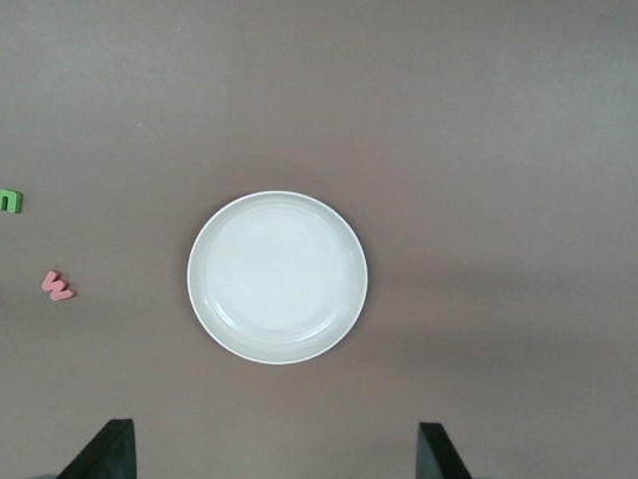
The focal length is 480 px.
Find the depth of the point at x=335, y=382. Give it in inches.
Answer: 22.7 inches
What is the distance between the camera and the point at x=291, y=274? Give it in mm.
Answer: 547 millimetres
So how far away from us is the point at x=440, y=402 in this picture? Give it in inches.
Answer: 23.1 inches
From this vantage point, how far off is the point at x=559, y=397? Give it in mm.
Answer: 591 millimetres
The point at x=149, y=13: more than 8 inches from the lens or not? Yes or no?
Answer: yes
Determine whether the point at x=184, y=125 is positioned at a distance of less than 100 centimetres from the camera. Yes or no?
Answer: yes
